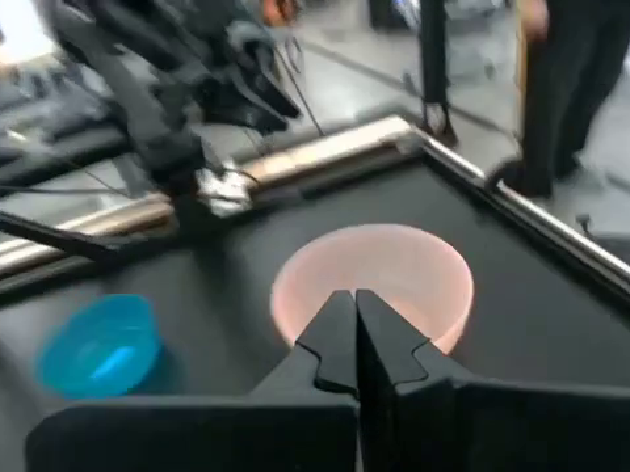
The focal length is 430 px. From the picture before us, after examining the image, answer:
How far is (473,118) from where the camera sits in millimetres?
2325

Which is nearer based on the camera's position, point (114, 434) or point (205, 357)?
point (114, 434)

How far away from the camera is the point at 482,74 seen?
279.4 cm

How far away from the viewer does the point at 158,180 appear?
0.585 metres

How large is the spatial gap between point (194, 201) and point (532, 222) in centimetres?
45.4

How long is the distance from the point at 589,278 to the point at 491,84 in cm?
253.1

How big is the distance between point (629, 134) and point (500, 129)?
54.1 centimetres

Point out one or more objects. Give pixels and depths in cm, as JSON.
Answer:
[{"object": "pink bowl", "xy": [381, 269], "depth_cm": 43.3}]

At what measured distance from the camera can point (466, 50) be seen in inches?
125.82

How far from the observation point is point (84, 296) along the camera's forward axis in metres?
0.570

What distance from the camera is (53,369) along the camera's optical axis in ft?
1.454

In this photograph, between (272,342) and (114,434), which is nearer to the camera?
(114,434)

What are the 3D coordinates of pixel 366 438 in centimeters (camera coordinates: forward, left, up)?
(8.1, -1.0, -3.8)

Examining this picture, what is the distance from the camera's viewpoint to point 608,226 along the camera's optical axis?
1.552 metres

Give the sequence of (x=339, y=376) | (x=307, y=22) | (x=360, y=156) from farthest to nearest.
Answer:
(x=307, y=22) → (x=360, y=156) → (x=339, y=376)

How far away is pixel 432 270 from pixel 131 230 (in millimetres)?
492

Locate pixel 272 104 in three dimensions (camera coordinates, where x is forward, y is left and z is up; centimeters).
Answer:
(44.5, 4.5, 13.8)

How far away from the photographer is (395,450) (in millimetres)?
67
